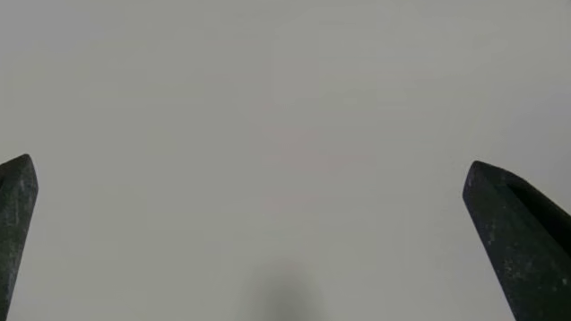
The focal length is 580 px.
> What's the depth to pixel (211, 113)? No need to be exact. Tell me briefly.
Its depth is about 24 cm.
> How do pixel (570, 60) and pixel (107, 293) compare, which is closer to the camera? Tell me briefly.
Pixel (107, 293) is closest.
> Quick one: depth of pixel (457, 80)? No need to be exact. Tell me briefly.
Roughly 25 cm from the viewpoint.
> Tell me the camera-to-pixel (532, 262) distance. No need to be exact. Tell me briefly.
Pixel (532, 262) sits about 10 cm away.
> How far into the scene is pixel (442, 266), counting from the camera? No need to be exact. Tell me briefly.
It's 20 cm away.
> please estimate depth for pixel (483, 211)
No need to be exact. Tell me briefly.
Its depth is about 12 cm.
